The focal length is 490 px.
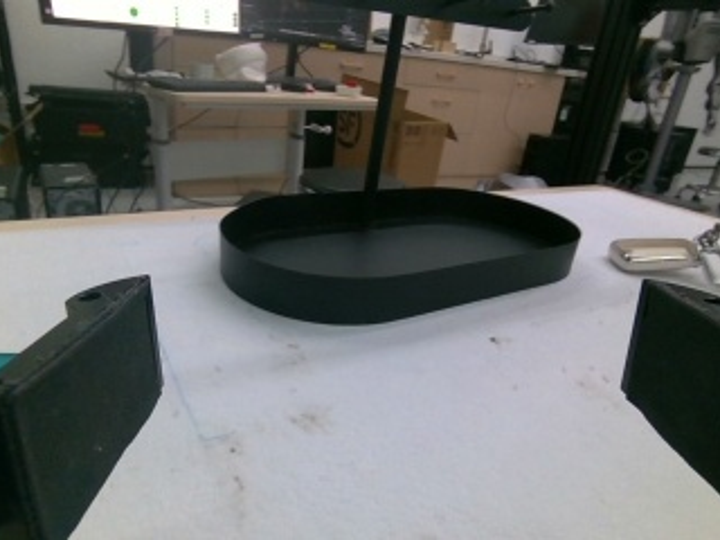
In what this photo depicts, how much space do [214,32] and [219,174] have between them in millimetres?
526

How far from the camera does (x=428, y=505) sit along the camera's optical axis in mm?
174

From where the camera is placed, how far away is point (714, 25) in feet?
9.846

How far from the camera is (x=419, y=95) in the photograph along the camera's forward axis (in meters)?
2.884

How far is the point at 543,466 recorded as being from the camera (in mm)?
197

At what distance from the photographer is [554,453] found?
0.205 m

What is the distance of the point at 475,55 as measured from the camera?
3.042 meters

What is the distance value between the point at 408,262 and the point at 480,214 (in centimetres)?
14.9

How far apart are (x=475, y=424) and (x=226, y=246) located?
0.171 meters

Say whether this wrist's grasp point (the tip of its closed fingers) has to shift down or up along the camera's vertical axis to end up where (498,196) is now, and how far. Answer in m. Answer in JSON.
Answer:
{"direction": "up", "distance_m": 0.078}

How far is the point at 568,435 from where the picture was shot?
0.708ft

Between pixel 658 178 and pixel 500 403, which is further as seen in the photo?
pixel 658 178

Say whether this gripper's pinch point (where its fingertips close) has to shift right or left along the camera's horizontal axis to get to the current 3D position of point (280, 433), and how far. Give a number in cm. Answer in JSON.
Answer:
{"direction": "left", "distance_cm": 3.8}

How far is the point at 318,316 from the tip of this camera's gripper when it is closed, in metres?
0.168

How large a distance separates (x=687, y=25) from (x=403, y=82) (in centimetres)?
181.1

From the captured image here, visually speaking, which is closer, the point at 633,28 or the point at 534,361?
the point at 534,361

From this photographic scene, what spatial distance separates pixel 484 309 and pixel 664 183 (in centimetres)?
406.0

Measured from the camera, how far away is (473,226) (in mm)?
476

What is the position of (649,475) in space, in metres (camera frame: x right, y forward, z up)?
(0.116, 0.199, -0.083)

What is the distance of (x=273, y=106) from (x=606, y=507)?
1.480 m

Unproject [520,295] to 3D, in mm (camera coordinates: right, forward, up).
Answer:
(111, 343, -18)

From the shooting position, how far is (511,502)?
17.9cm

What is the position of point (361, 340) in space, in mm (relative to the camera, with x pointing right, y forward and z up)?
(0, 267, -39)

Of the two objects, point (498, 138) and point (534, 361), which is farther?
point (498, 138)

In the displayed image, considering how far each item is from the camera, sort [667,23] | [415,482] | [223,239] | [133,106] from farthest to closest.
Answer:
[667,23] > [133,106] > [223,239] > [415,482]

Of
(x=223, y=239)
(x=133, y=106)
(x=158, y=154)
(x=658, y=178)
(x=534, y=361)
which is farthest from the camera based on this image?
(x=658, y=178)

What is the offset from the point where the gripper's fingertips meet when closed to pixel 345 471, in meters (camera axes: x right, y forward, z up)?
(-0.011, 0.069, -0.068)
